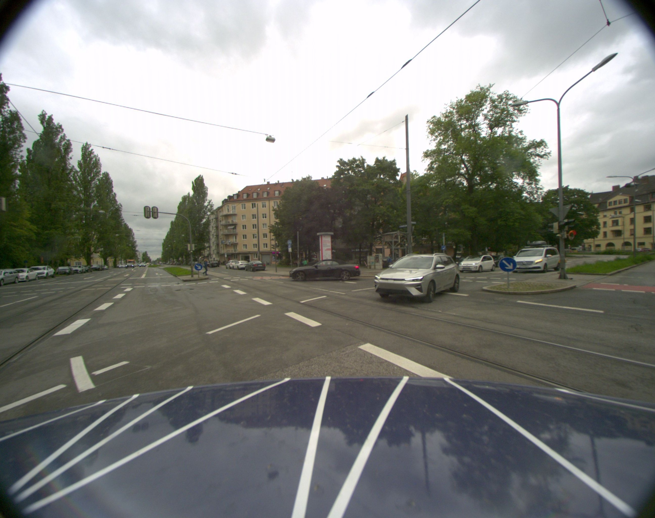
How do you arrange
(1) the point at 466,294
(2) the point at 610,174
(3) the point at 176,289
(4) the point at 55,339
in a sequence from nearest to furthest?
(4) the point at 55,339 < (1) the point at 466,294 < (3) the point at 176,289 < (2) the point at 610,174

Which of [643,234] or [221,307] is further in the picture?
[643,234]

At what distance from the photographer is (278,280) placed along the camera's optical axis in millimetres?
16502

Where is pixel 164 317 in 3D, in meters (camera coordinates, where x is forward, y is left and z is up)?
(6.87, 4.92, -1.66)

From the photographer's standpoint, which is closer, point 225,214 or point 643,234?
point 225,214

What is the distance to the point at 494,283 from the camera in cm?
1166

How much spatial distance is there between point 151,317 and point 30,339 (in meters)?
2.23

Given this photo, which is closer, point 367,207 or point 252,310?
point 252,310

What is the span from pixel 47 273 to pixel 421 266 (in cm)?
4234

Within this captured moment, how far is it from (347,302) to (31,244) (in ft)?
196

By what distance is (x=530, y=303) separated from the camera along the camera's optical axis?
6.95 m

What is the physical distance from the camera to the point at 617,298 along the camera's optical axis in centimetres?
738

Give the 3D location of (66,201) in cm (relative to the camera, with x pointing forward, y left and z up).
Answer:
(3340, 3814, 867)

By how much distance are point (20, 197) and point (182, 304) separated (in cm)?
4403

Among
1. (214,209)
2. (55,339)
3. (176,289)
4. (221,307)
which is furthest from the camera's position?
(214,209)

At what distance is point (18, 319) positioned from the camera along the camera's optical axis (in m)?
7.01

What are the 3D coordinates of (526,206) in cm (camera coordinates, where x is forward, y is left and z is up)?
(2934, -2518, 706)

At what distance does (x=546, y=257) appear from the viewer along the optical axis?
54.8ft

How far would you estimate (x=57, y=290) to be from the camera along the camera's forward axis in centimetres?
1508

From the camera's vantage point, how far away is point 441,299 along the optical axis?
7952 mm

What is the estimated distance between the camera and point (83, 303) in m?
9.53

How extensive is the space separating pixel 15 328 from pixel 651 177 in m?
136

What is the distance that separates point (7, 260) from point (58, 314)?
4777cm
